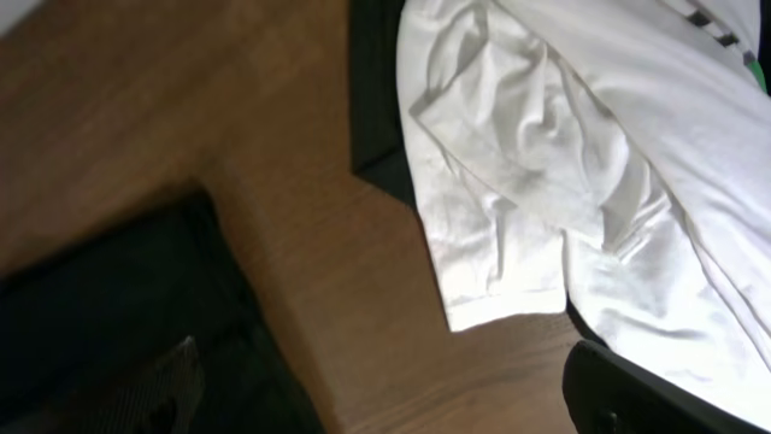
[request] my fingertips and the dark cloth at 146,288: how far apart in millimetres?
[reply] 283 millimetres
